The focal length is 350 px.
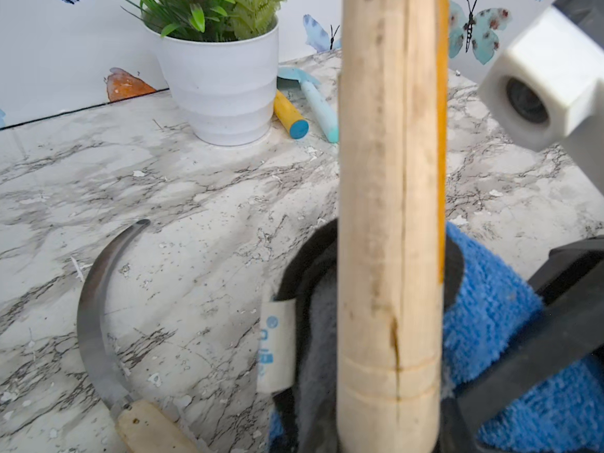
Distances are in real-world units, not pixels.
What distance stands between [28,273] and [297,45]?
482 millimetres

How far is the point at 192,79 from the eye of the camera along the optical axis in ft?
1.18

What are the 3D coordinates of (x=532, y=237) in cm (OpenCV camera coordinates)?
(23.7, 1.1, 32.2)

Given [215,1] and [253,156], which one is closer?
[215,1]

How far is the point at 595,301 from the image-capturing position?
0.241 feet

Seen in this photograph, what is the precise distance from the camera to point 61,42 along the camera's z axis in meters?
0.47

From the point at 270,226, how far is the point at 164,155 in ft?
0.51

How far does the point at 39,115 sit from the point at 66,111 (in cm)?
2.6

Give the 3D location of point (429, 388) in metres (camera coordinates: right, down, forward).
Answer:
(0.023, 0.028, 0.061)

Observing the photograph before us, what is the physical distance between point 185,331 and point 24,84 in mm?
377

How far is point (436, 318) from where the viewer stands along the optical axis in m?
0.06

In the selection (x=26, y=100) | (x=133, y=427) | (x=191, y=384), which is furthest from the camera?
(x=26, y=100)

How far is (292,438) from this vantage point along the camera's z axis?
0.384ft

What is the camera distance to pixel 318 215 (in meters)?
0.35

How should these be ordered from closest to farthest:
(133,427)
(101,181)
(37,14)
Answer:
(133,427) → (101,181) → (37,14)

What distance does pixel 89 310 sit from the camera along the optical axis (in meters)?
0.28

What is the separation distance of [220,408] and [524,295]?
21.0 cm

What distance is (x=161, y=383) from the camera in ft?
0.84

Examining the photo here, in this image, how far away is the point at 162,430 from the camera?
21.7 centimetres

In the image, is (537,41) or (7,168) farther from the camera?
(7,168)

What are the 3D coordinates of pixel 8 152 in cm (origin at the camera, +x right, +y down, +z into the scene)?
(-28.9, -7.2, 42.5)

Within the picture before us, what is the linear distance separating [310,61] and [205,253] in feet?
1.27

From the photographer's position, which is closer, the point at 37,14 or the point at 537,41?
the point at 537,41
